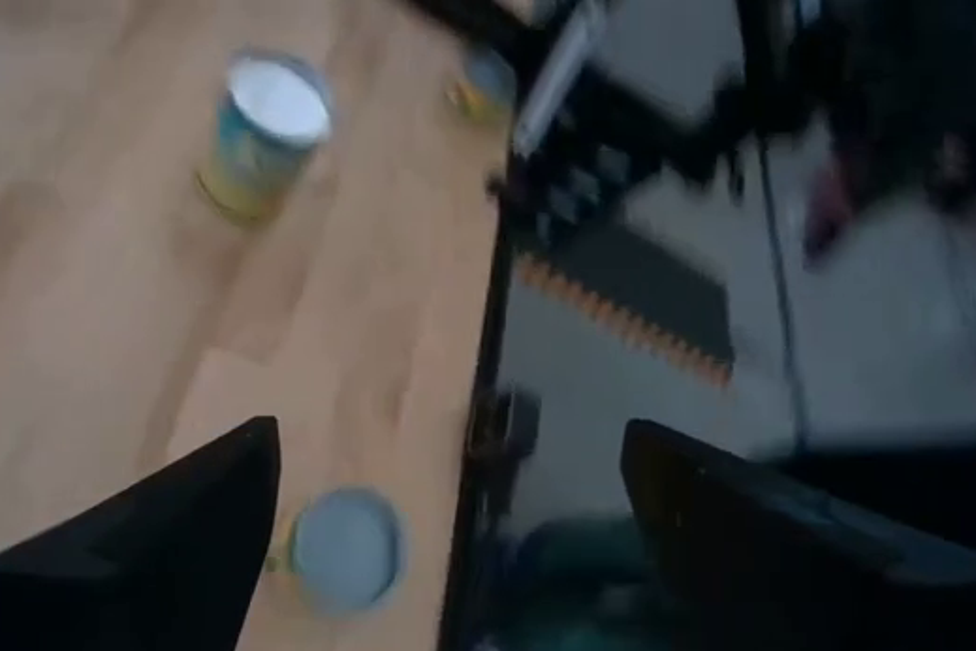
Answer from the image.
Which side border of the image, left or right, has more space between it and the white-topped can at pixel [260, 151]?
right
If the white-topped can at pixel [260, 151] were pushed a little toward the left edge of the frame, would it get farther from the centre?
yes
